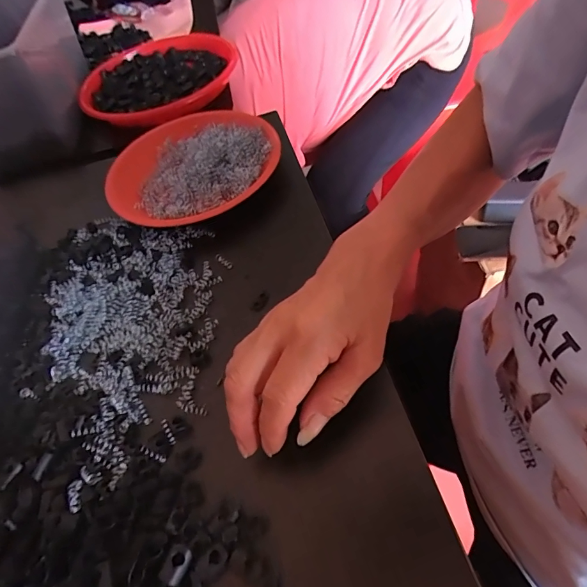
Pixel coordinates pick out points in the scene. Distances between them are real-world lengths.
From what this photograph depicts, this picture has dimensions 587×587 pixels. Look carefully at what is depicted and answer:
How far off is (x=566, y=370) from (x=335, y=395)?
0.128 meters

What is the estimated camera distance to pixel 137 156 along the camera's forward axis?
1.625 ft

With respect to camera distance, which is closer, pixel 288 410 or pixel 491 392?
pixel 288 410

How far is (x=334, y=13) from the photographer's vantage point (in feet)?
2.735

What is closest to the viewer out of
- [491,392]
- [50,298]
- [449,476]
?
[491,392]

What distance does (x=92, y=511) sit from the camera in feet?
0.880

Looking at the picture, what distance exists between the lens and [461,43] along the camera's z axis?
818mm

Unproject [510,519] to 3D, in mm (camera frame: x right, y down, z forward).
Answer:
(175, 182, 329)

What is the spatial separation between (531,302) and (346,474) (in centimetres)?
18.6

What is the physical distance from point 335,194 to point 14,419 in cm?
68.2

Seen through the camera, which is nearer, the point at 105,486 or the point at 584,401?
the point at 584,401

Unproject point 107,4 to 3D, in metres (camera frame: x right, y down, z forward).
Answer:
(-0.444, -0.687, 0.972)

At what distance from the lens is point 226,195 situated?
0.434m

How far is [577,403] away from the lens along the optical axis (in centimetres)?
22.3

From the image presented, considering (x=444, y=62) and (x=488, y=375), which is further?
(x=444, y=62)

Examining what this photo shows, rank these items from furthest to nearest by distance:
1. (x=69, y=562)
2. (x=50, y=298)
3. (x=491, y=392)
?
(x=50, y=298), (x=491, y=392), (x=69, y=562)

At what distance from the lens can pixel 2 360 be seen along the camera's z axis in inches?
13.52

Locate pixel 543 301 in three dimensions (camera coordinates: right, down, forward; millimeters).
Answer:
(146, 5, 238)

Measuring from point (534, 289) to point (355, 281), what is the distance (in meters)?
0.105

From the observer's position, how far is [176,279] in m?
0.383

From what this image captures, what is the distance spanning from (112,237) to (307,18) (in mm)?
629

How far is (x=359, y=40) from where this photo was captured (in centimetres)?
78.7

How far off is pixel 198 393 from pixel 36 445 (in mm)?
124
